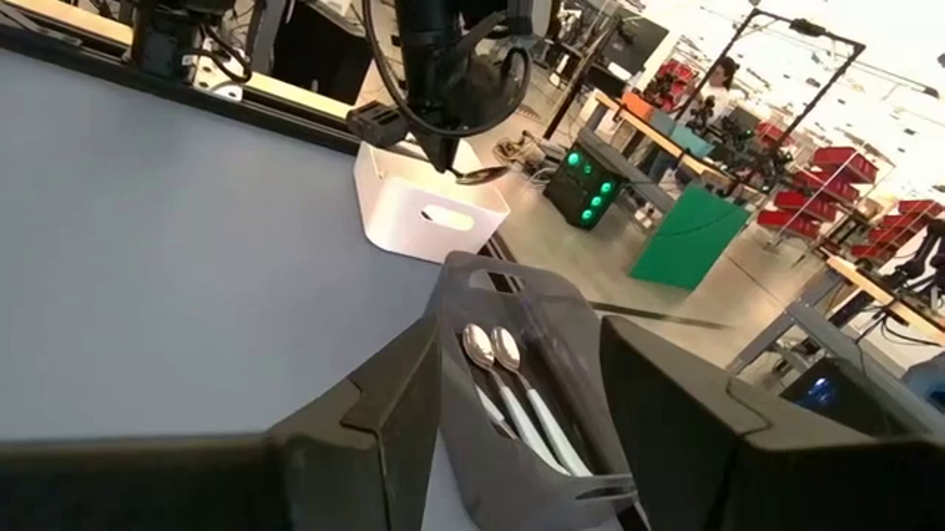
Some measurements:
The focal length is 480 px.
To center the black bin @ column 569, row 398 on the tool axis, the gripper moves 7.6 cm to the right and 20.3 cm down.
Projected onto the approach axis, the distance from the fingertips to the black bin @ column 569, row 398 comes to 25.6 cm.
